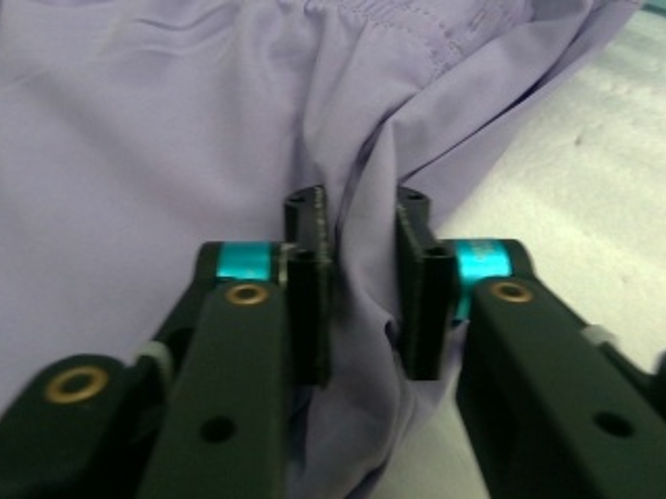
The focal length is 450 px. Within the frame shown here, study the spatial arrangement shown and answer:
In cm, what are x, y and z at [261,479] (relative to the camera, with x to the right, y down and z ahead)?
(-0.7, 2.2, 4.3)

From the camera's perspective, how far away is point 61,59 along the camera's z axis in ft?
0.435

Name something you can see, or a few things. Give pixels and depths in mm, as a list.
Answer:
- gathered waistband (396, 28): 124 mm

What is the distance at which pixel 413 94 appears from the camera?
112mm

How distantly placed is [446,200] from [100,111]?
0.317 feet

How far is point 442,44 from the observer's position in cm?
12.0

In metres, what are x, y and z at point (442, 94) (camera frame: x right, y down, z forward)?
(0.026, -0.037, 0.110)

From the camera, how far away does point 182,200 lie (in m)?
0.110

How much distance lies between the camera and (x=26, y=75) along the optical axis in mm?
131

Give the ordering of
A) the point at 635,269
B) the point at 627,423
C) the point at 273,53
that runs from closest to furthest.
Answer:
the point at 627,423 → the point at 635,269 → the point at 273,53

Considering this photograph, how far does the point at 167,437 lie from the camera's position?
0.047 meters

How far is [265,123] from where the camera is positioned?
0.115m

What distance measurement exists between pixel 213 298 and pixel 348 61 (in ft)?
0.257

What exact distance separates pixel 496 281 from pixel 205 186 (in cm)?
7.1

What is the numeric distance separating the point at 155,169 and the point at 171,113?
18 mm

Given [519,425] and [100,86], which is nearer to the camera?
[519,425]

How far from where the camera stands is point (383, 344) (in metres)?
0.085

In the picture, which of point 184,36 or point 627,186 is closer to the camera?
point 627,186
